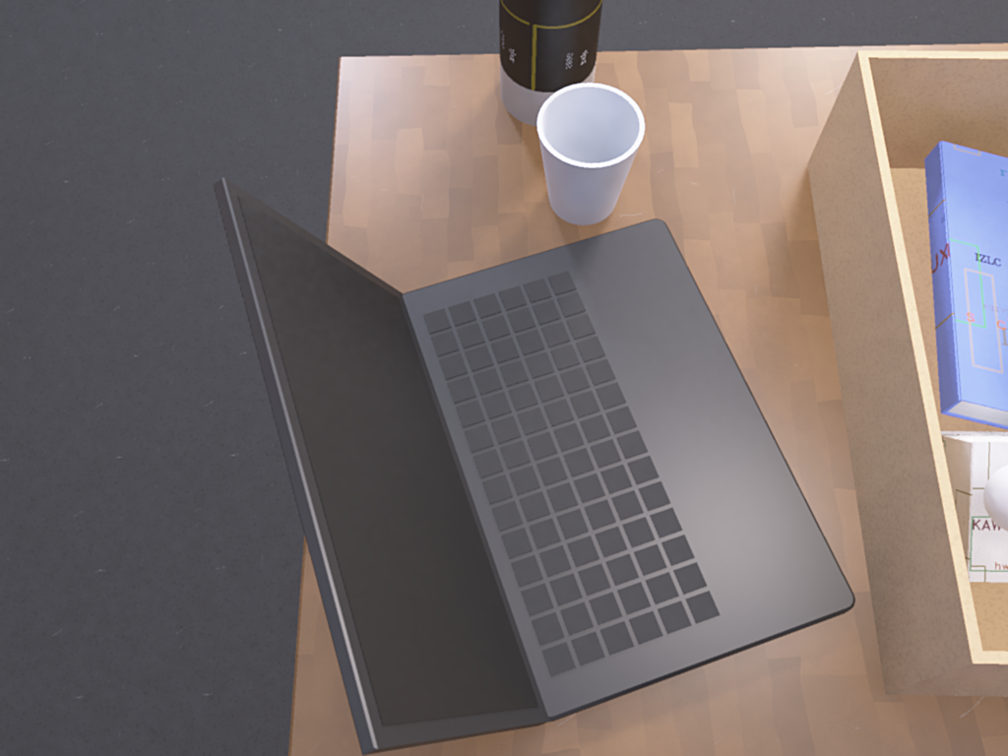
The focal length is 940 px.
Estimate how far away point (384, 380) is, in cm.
57.7
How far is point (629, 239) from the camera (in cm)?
70.0
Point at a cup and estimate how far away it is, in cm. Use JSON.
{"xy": [588, 138], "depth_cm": 71.0}
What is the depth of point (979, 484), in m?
0.539
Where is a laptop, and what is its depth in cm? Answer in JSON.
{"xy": [523, 477], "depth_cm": 61.9}
